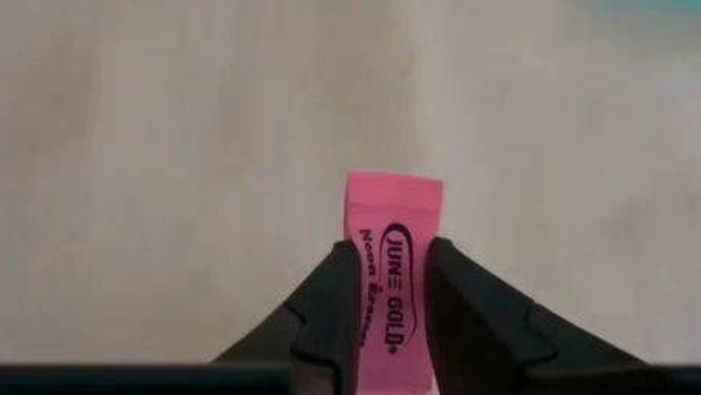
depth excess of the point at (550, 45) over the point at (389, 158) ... 0.045m
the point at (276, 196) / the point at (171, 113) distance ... 0.054m
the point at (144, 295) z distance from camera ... 0.183m
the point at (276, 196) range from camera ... 0.206m
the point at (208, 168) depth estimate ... 0.199m
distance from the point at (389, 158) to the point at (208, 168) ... 0.079m
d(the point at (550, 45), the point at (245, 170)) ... 0.182m
